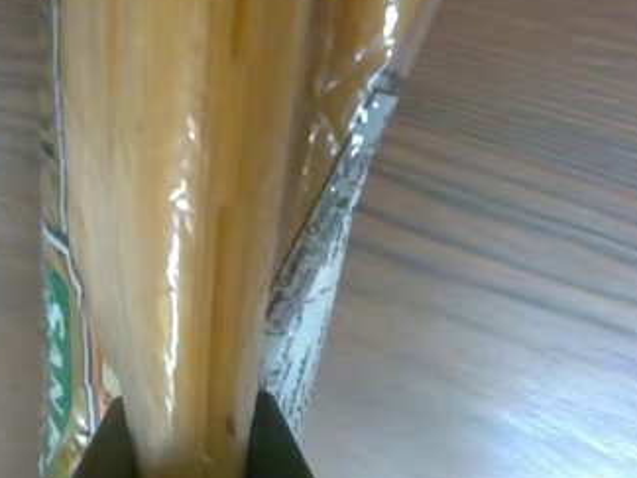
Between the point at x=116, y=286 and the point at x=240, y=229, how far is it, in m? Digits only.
0.018
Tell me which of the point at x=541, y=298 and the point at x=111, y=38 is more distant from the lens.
point at x=541, y=298
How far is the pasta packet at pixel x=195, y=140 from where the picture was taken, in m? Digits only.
0.070
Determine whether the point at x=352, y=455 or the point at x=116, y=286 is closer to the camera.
point at x=116, y=286
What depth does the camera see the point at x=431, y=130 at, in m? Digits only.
0.173
